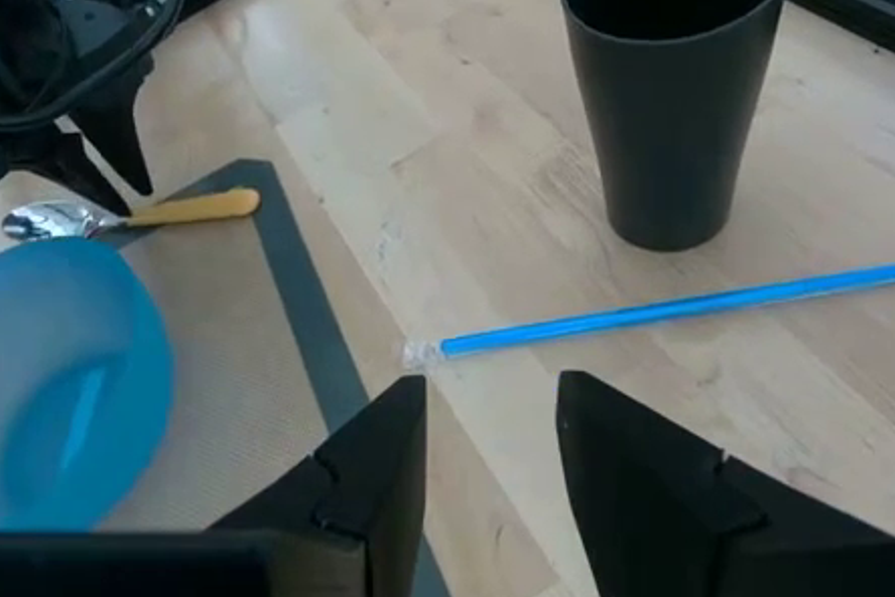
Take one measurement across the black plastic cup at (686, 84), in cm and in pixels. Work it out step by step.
Real size ≈ 6.4 cm
Edge pixels: (579, 84), (760, 84)
Size in the image = 760 - 579 = 181 px
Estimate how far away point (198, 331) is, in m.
0.38
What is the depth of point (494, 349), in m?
0.31
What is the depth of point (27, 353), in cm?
36.4
